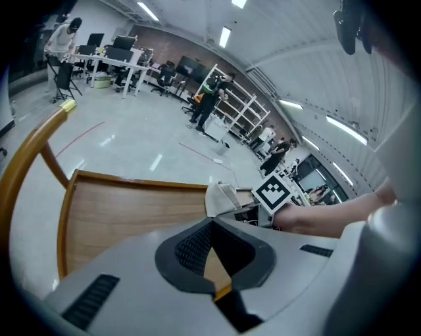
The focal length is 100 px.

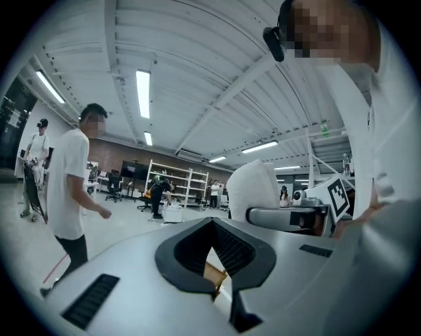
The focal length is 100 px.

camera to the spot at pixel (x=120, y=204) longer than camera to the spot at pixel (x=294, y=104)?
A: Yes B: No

A

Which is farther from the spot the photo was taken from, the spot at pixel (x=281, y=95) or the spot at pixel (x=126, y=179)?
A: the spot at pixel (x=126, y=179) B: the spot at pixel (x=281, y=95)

A

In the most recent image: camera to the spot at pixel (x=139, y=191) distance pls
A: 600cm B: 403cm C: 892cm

B

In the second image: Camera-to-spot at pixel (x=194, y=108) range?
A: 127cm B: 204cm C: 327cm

B

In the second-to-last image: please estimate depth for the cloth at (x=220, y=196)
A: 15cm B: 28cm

B

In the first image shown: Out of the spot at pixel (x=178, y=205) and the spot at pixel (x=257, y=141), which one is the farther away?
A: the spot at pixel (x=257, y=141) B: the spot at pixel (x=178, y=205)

A

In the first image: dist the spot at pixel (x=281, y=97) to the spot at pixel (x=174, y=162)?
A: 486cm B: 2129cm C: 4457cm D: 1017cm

A

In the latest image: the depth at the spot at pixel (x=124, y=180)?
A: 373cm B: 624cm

A

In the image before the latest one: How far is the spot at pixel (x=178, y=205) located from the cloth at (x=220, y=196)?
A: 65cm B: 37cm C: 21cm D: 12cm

D

